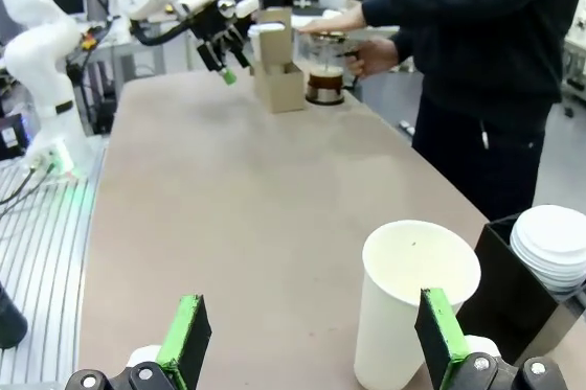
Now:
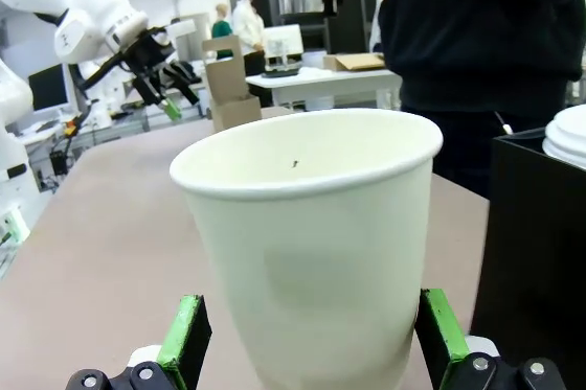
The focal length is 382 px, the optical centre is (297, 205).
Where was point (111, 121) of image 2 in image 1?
[130, 37]
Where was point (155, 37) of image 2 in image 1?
[223, 12]
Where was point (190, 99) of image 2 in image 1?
[243, 64]
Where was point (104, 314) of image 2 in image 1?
[204, 273]
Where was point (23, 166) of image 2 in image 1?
[70, 103]
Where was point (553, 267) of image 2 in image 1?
[499, 301]
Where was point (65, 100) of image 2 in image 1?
[81, 10]
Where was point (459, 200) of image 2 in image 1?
[458, 207]
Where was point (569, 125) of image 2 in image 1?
[529, 230]
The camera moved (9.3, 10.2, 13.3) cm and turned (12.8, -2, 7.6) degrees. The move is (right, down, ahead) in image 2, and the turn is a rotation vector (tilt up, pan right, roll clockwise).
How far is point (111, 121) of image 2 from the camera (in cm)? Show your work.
Match in image 1: (130, 37)
Lens distortion: too large to triangulate
Depth by eye: about 222.2 cm
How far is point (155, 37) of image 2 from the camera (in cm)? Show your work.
Match in image 1: (223, 12)
Lens distortion: too large to triangulate
Depth by eye: about 61.4 cm
